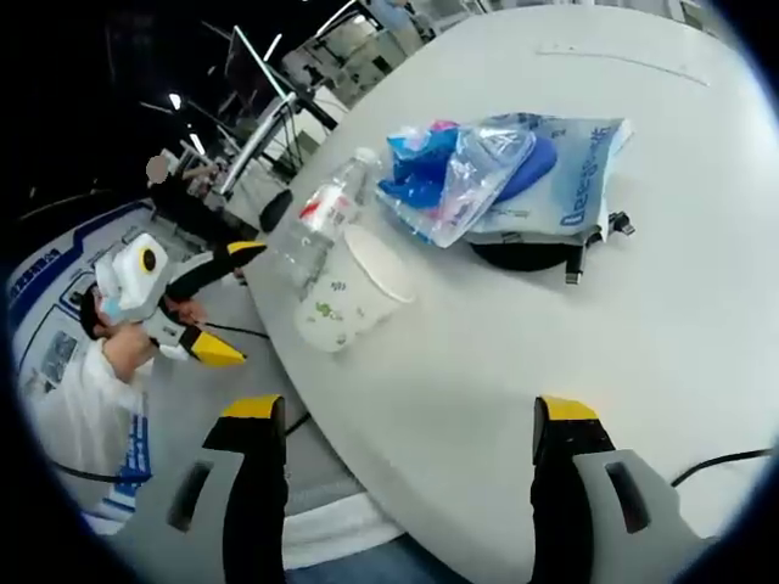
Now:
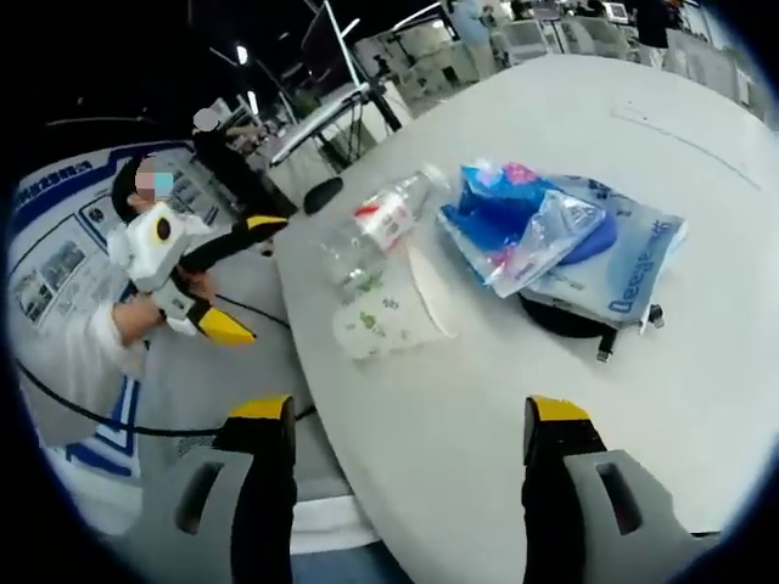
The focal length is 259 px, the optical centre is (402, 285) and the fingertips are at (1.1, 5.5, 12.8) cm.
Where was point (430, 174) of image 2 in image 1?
[362, 156]
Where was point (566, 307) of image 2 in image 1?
[517, 238]
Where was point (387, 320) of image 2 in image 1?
[340, 303]
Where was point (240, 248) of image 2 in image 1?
[222, 274]
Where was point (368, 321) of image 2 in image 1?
[324, 310]
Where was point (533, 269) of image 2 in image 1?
[471, 210]
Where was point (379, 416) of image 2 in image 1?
[364, 403]
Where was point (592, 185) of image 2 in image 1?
[522, 118]
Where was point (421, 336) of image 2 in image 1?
[378, 309]
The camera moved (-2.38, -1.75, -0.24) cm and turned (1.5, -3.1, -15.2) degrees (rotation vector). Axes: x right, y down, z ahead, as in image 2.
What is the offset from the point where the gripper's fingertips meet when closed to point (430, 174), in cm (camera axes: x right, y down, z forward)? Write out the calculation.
Same point in image 1: (362, 156)
Lens distortion: too large to triangulate
Depth by eye ≈ 27.6 cm
Right of the camera ≈ 3.1 cm
Down from the camera ≈ -12.7 cm
Offset = (right, down, depth) - fingertips = (3.1, -12.7, 27.6) - (1.1, 5.5, 12.8) = (2.0, -18.2, 14.8) cm
Is that point where the fingertips would close? no
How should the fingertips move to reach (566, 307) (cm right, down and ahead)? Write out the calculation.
Same point in image 1: (517, 238)
Lens distortion: too large to triangulate
Depth by eye ≈ 13.5 cm
Right of the camera ≈ 10.0 cm
Down from the camera ≈ 1.3 cm
Offset = (right, down, depth) - fingertips = (10.0, 1.3, 13.5) - (1.1, 5.5, 12.8) = (8.9, -4.2, 0.7) cm
Is that point where the fingertips would close? no
